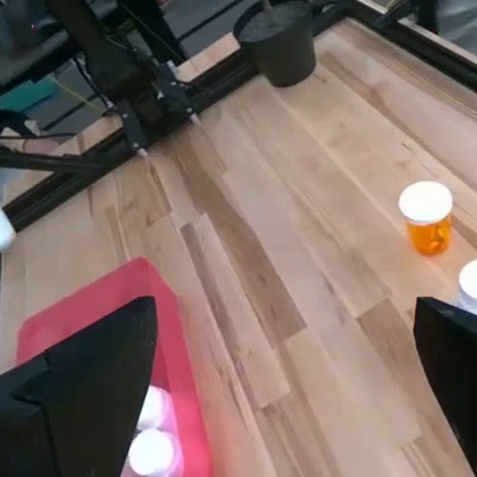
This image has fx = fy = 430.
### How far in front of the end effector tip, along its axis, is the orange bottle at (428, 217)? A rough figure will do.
about 0.27 metres

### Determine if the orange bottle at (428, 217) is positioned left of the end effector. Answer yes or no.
no

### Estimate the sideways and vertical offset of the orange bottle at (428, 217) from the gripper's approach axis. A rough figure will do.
right by 0.15 metres; down by 0.06 metres

